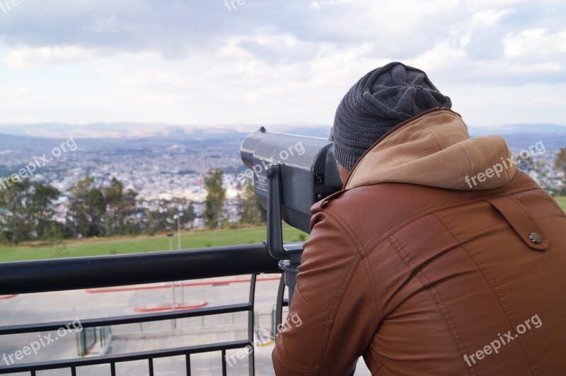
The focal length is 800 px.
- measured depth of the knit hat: 160 centimetres
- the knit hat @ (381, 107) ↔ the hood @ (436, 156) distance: 18 centimetres
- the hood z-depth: 148 centimetres
